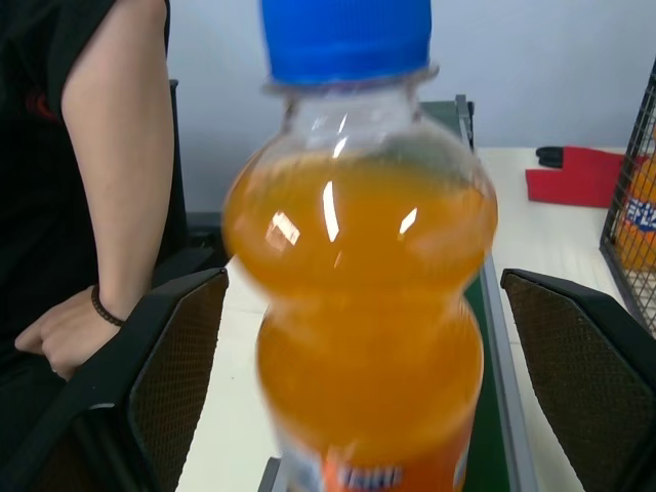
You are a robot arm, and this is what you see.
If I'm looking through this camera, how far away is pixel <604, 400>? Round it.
approximately 7 centimeters
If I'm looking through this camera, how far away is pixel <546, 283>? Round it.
approximately 9 centimeters
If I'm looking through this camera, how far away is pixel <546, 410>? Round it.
approximately 8 centimeters
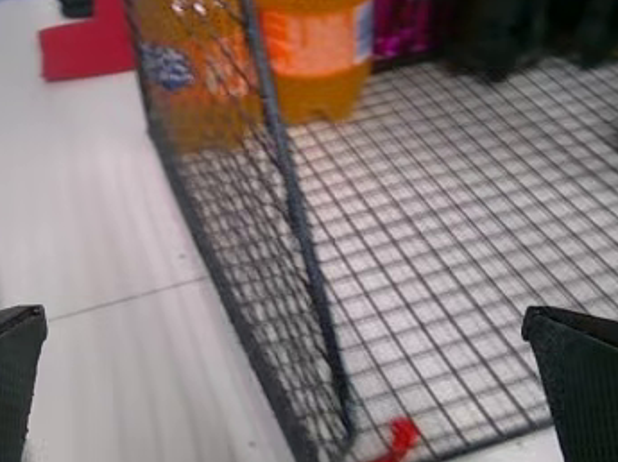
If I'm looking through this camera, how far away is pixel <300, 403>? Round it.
approximately 25 centimeters
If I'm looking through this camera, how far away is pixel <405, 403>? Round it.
approximately 26 centimeters
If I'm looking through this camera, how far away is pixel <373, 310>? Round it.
approximately 30 centimeters
